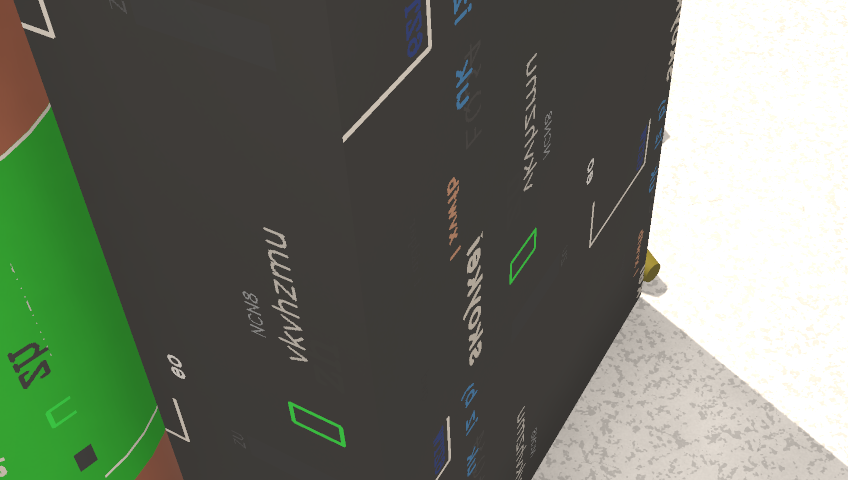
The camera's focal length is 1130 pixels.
The image puts the spot at pixel column 722, row 478 at a depth of 34.0cm.
The image puts the spot at pixel column 516, row 195 at a depth of 24.1cm.
The image puts the spot at pixel column 417, row 12 at a depth of 17.2cm.
The image puts the spot at pixel column 583, row 317 at a depth of 33.0cm.
The image puts the spot at pixel column 133, row 362 at a depth of 28.7cm.
